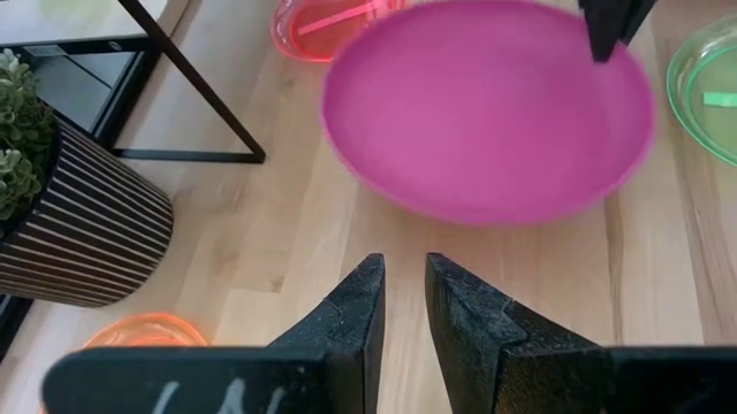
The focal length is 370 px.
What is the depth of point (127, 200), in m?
0.299
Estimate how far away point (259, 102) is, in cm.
39.1
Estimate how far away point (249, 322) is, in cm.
29.0
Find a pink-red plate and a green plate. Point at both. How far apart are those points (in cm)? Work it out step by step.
Pink-red plate: pixel (487, 127), depth: about 23.1 cm
Green plate: pixel (703, 69), depth: about 28.7 cm
Gap across the image: about 19.5 cm
Depth gap = 28.7 - 23.1 = 5.6 cm
Straight-line distance = sqrt(gap across the image^2 + depth gap^2) = sqrt(19.5^2 + 5.6^2) = 20.3 cm
